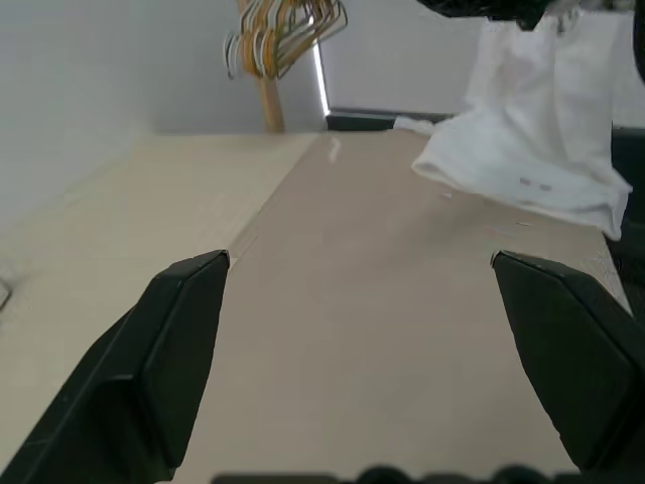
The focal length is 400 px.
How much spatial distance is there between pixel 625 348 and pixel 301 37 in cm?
69.2

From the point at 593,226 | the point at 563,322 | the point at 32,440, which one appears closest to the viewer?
the point at 32,440

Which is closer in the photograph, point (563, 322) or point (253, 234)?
point (563, 322)

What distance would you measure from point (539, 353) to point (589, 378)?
0.050 feet

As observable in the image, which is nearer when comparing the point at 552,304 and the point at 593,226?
the point at 552,304

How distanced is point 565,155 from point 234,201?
0.43 m

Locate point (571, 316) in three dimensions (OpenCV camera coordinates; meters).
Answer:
(0.046, 0.013, 0.072)

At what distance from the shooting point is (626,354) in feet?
0.20

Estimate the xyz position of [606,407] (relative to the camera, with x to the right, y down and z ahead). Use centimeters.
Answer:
(4.7, 2.7, 6.4)

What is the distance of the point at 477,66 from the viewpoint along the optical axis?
21.80 inches

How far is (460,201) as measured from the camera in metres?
0.48

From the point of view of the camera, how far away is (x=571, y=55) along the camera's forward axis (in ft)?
1.47

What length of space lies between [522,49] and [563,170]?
156 millimetres

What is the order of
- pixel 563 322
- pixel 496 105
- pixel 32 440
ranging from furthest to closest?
pixel 496 105 > pixel 563 322 > pixel 32 440

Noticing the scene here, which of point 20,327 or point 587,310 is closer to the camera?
point 587,310

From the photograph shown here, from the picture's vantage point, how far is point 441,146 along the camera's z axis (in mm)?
565

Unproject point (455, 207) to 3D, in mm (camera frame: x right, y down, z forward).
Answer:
(160, -43, 470)

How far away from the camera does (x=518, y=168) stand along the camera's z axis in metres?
0.52

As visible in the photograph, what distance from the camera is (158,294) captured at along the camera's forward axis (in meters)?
0.07

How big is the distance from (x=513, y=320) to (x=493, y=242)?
1.095 ft

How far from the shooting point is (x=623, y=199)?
16.22 inches

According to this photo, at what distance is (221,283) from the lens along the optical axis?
0.10m

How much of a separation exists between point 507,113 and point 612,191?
0.17 m
